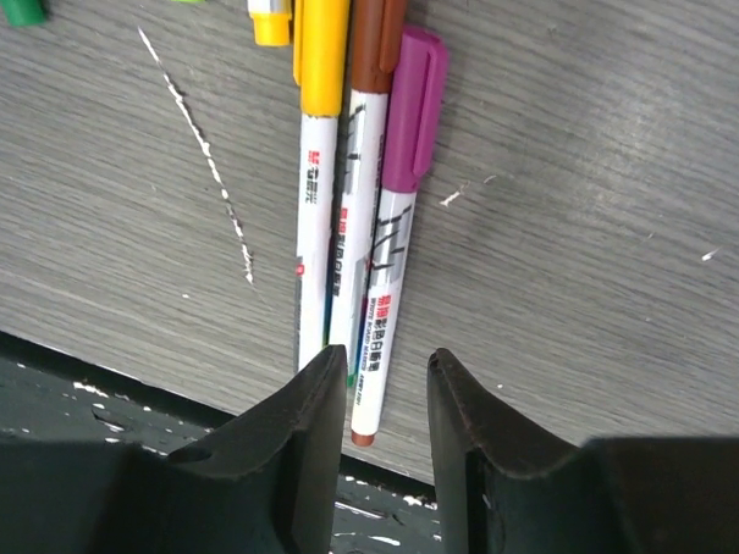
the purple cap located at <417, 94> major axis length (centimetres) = 4
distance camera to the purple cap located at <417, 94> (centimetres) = 14
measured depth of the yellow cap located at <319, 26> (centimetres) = 13
